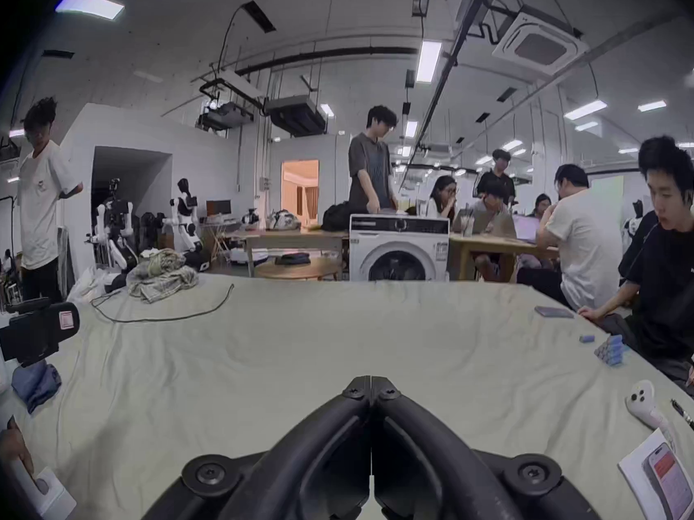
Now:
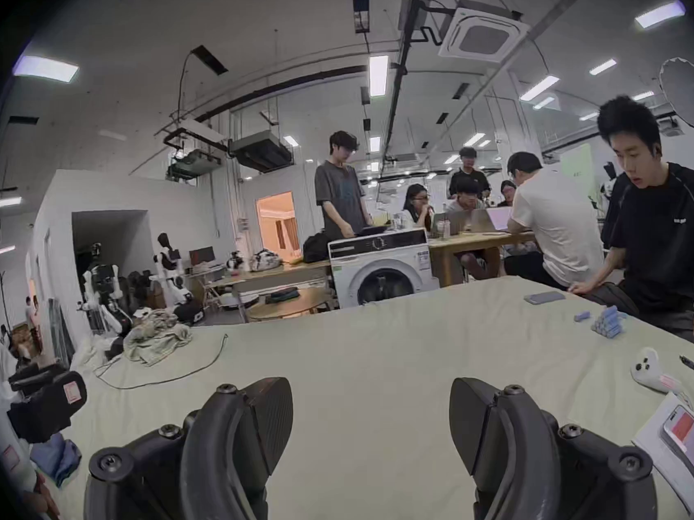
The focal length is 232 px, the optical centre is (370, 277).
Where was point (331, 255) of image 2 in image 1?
[352, 227]
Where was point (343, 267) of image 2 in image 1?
[360, 241]
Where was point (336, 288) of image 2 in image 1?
[349, 261]
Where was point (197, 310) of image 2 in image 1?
[204, 260]
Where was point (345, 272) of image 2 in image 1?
[362, 246]
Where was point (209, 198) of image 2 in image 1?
[235, 152]
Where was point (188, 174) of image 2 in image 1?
[219, 125]
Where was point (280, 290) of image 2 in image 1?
[292, 254]
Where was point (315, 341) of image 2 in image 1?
[323, 306]
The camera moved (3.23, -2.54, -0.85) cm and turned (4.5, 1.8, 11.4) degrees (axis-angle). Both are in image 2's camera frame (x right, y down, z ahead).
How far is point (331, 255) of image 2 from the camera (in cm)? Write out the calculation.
Match in image 1: (352, 227)
Lens distortion: small
With the camera's turn undone = (352, 227) rotated by (-4.5, -1.8, -11.4) degrees = (337, 251)
Shift in x = 337 - 331 = 6 px, too small to triangulate
Depth by eye: about 134.6 cm
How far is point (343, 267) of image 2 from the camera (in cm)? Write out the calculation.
Match in image 1: (360, 241)
Lens distortion: small
With the camera's turn undone = (360, 241) rotated by (-4.5, -1.8, -11.4) degrees = (348, 263)
Shift in x = 348 - 343 = 5 px, too small to triangulate
Depth by eye: about 135.4 cm
